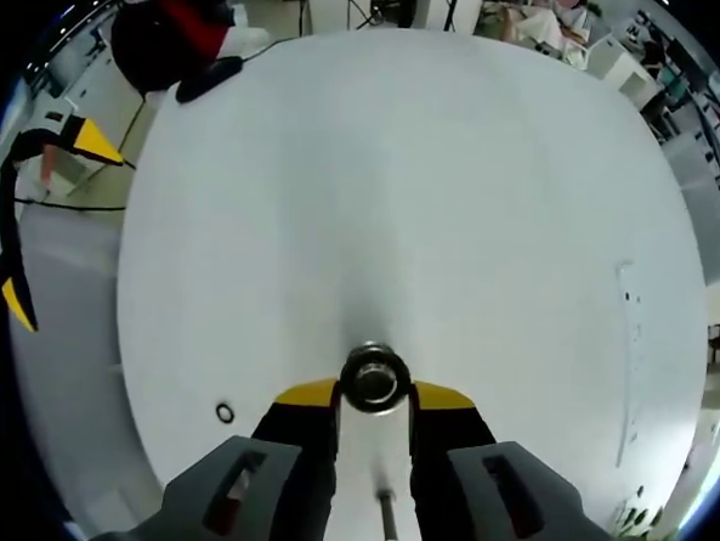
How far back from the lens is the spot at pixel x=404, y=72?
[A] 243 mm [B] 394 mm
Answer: [A]
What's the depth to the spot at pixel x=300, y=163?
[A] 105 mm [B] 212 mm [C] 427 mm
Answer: [B]
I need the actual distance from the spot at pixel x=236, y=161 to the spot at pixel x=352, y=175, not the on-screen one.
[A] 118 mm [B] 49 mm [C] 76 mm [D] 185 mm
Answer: [A]
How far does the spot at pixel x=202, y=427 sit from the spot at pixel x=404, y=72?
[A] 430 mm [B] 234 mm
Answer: [A]
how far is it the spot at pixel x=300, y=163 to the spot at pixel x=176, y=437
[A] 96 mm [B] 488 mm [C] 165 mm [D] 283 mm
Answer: [D]
